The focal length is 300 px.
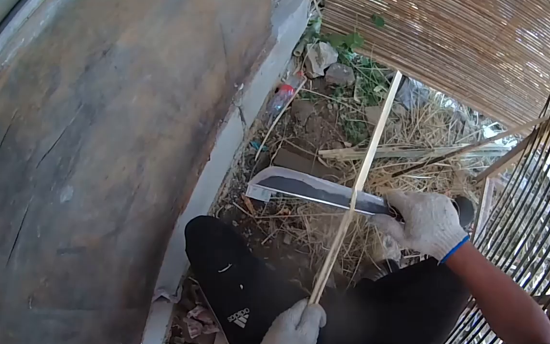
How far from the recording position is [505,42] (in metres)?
0.759

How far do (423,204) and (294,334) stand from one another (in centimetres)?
26.7

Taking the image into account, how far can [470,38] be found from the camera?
858 millimetres

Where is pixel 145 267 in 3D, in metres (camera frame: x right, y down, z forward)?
(-0.309, 0.215, 0.616)

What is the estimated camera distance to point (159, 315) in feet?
2.417

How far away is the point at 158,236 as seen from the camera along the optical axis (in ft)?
2.159

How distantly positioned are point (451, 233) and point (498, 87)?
39.41 inches

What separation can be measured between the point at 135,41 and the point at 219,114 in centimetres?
42.9

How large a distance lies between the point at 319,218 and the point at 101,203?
2.384ft

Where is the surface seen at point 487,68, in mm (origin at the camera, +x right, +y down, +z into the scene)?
(838, -428, 916)

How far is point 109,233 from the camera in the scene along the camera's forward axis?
0.463 meters

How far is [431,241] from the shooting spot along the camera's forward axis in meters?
0.396

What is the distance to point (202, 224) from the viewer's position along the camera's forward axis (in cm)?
61.9

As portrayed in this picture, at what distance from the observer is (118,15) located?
32.1 centimetres

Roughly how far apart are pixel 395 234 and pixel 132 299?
0.566 meters

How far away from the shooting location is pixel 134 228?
54.7 cm

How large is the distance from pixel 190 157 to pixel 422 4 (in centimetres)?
94.1

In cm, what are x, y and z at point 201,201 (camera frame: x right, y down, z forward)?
(-22.3, 8.7, 87.7)
